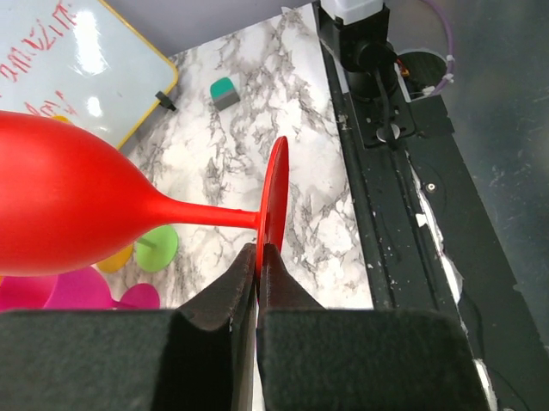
From the look of it, the surface at x=459, y=159 is 0.414 metres from the camera.
The distance from the camera to the surface at x=103, y=202 is 0.144 metres.
The surface at x=332, y=294 has a depth from the camera of 0.400 metres.
The distance from the camera to the surface at x=410, y=132 exceeds that to the surface at x=335, y=19 by 0.081 metres.
Seen from the camera, the surface at x=245, y=273 lies at a depth of 0.106 metres.
